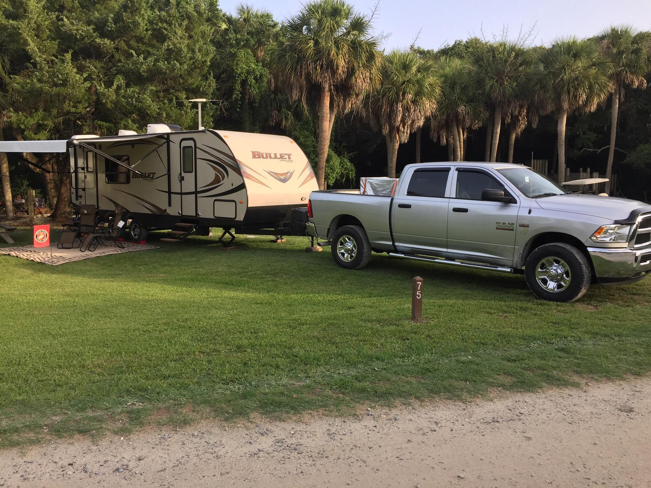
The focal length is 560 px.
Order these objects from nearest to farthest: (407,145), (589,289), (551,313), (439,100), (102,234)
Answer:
(551,313) < (589,289) < (102,234) < (439,100) < (407,145)

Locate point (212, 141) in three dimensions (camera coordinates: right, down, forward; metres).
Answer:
(-2.62, -2.39, 13.15)

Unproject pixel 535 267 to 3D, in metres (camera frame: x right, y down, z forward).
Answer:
(2.94, 0.34, 7.90)

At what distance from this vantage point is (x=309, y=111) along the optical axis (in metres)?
27.3

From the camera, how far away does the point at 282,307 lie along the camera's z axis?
7.52m

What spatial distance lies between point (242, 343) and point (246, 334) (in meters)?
0.33

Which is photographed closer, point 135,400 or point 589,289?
point 135,400

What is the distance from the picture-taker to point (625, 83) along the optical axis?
95.3ft

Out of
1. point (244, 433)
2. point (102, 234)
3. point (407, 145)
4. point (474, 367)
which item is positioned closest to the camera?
point (244, 433)

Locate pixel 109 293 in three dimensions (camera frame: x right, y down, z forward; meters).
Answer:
(-3.25, 0.75, 8.49)

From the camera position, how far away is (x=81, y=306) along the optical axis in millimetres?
7625

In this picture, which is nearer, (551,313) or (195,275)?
(551,313)

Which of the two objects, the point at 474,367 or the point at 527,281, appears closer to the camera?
the point at 474,367

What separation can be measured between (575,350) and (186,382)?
3.79 m

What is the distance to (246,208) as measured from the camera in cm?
1273

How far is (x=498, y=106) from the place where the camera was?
28.9 metres

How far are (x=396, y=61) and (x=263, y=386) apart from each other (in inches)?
838

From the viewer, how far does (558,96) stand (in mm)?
26859

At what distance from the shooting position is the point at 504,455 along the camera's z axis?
3.68 meters

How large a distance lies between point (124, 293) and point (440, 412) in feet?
19.0

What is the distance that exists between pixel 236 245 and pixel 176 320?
26.3 feet

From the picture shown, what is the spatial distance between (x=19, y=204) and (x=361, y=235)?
20.4 metres

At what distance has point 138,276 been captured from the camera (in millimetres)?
10320
